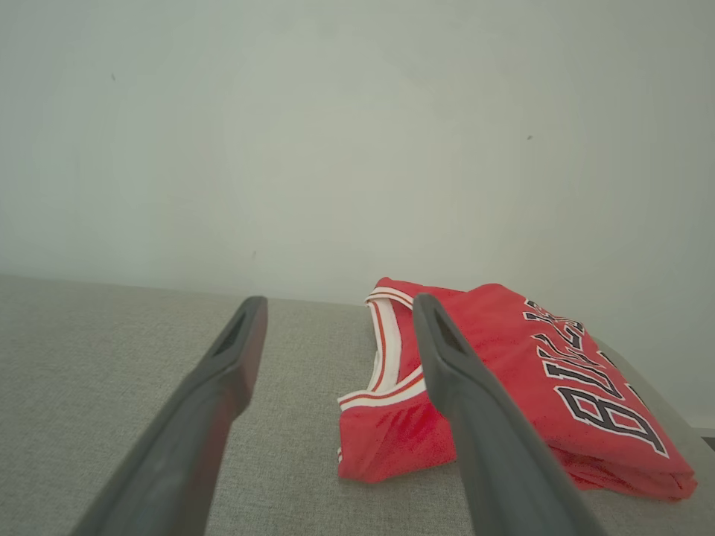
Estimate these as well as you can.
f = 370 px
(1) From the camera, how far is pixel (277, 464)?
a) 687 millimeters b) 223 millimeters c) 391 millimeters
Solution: b
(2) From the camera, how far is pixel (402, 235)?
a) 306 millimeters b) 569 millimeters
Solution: b
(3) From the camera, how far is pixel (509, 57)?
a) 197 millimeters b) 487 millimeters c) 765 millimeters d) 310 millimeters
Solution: b
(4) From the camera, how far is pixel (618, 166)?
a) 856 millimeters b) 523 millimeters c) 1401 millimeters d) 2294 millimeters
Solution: b
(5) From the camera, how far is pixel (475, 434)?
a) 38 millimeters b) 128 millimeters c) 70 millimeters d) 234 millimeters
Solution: c
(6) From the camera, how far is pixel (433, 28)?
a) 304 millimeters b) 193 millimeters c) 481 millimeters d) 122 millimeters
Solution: c
